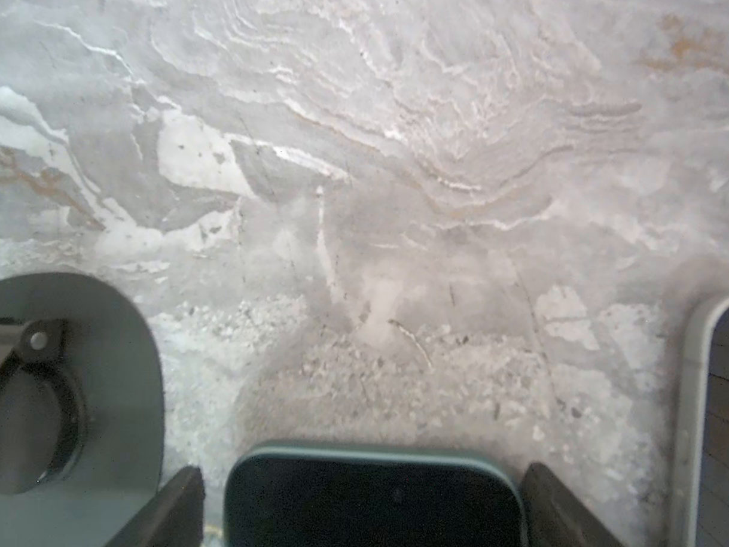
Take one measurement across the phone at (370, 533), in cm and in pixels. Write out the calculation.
Physical size ≈ 7.0 cm
Edge pixels: (224, 533), (524, 533)
Size in the image = 524 − 224 = 300 px
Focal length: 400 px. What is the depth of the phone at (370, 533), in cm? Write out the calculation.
Distance from the camera = focal length × physical size / size in the image = 400 × 7.0 / 300 = 9.3 cm
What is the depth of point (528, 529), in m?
0.089
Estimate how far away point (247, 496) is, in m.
0.098
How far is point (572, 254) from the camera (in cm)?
10.2
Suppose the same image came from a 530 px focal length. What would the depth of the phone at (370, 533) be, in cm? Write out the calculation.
Distance from the camera = focal length × physical size / size in the image = 530 × 7.0 / 300 = 12.4 cm
